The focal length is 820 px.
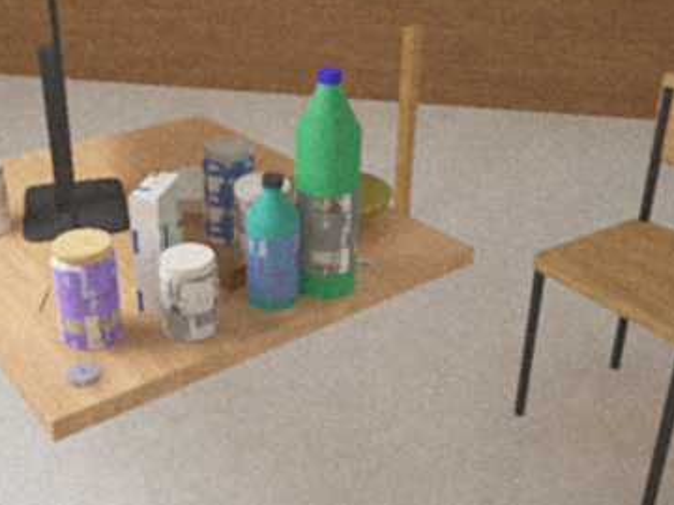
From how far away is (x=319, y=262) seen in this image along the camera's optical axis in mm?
1108

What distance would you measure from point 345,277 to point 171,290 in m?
0.253

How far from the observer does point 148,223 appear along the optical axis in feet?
3.357

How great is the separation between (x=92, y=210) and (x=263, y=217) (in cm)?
42.6

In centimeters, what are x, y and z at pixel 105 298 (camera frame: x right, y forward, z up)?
(-27.9, 97.9, -5.5)

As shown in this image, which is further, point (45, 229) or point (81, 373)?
point (45, 229)

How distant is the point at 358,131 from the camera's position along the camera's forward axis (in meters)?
1.046

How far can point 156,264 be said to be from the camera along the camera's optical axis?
3.444 feet

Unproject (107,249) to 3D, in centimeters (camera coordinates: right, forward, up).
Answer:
(-27.3, 96.3, 0.3)

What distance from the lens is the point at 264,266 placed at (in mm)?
1071

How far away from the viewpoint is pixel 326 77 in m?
1.016

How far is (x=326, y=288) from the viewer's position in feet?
3.694

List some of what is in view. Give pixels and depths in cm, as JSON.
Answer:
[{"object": "monitor", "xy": [94, 191], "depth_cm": 140.3}, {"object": "bottle", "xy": [272, 247], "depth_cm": 105.7}, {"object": "jar", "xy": [190, 292], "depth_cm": 99.0}]

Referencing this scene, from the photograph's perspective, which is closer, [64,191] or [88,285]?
[88,285]

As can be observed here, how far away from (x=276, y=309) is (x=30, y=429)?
4.095 ft

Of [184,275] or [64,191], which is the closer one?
[184,275]

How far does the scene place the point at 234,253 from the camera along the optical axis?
122.0 centimetres

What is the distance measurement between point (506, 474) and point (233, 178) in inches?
45.78
